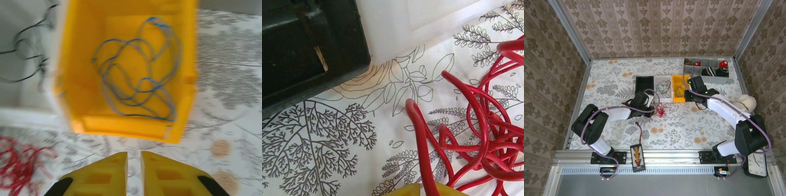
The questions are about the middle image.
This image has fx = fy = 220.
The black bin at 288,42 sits 2.9 inches from the gripper's fingertips.
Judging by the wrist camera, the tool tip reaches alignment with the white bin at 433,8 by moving up.
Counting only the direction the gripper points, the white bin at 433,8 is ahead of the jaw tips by 0.8 inches.
